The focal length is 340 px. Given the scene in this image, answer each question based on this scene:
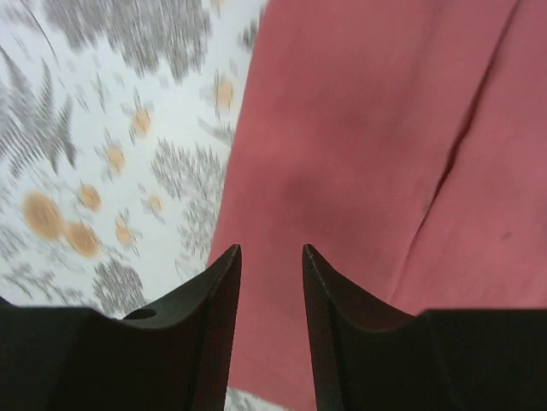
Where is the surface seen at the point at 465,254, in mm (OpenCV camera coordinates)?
(102, 24, 178)

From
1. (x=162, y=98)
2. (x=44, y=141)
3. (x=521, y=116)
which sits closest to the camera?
(x=521, y=116)

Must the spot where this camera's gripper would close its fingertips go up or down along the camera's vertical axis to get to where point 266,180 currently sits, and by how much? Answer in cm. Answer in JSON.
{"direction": "up", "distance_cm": 3.6}

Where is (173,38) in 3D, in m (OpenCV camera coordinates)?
(-0.057, -0.098, 0.191)

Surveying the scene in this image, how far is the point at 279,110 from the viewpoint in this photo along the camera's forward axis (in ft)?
0.608

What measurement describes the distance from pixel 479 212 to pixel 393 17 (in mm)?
105

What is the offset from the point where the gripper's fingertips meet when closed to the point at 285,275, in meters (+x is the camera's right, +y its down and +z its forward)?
(0.009, 0.024, 0.069)

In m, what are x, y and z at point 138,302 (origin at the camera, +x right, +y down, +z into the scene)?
(-0.109, 0.075, 0.267)

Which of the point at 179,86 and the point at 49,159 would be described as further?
the point at 49,159

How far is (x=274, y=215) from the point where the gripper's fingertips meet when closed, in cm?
6.0

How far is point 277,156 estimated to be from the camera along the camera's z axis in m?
0.194

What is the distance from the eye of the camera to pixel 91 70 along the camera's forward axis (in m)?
0.213

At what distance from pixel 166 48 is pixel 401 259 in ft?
0.596

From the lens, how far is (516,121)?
15.3 centimetres

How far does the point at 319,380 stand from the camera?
8.9 centimetres

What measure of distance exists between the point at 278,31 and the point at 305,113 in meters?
0.043

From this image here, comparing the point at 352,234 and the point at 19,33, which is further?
the point at 19,33

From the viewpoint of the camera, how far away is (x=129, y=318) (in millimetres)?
74

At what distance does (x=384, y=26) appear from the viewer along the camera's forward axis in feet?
0.522

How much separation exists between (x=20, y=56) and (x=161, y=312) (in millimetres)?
246

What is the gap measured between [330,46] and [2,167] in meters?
0.267

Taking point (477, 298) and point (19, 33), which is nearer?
point (477, 298)

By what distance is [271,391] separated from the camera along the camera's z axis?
0.251m

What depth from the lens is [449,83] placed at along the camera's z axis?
0.158 meters

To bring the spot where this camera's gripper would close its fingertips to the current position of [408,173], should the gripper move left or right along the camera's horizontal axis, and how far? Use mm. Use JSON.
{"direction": "right", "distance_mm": 72}

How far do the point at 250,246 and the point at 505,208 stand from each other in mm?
143

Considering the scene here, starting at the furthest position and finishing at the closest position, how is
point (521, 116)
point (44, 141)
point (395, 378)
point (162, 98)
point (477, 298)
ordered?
point (44, 141), point (162, 98), point (477, 298), point (521, 116), point (395, 378)
